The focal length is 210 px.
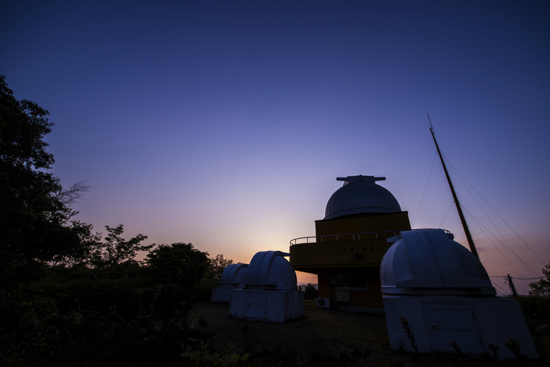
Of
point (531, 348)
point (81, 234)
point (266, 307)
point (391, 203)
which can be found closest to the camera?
point (531, 348)

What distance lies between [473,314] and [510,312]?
996 millimetres

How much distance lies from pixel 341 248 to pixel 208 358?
15.5 meters

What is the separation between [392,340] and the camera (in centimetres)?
757

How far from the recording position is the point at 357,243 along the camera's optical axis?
1630 centimetres

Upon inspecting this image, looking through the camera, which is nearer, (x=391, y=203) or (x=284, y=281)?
(x=284, y=281)

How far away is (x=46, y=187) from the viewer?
13828 millimetres

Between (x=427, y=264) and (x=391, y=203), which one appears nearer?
(x=427, y=264)

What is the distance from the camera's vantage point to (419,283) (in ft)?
24.7

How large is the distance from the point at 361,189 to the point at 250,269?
590 inches

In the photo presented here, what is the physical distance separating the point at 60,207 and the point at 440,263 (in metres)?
22.7

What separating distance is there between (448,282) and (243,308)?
1028cm

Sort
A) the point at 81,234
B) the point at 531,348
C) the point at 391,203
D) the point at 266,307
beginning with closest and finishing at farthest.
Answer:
the point at 531,348 < the point at 266,307 < the point at 81,234 < the point at 391,203

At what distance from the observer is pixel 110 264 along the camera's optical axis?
23906mm

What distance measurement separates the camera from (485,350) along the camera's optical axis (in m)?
6.59

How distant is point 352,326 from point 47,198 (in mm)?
20504

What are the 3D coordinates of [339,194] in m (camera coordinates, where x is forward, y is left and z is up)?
(23.72, -7.20, -1.20)

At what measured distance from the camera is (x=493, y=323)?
6.70 m

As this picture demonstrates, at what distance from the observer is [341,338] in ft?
29.3

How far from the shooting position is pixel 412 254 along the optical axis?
8.23 m

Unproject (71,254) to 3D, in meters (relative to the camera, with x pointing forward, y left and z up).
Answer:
(14.40, 13.73, -4.83)

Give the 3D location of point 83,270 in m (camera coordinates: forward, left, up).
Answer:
(19.44, 17.46, -7.89)

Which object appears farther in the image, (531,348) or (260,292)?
(260,292)
